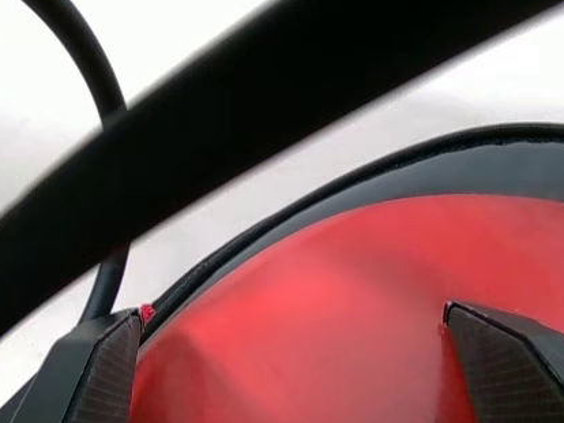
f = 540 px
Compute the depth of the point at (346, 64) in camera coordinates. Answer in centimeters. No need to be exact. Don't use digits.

four centimetres

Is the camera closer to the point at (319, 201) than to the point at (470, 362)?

no

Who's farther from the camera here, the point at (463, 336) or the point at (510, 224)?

the point at (510, 224)

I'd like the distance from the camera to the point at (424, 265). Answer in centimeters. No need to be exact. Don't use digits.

twelve centimetres

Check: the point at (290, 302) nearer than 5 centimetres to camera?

no

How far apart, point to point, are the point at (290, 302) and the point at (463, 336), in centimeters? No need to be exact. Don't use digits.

three centimetres

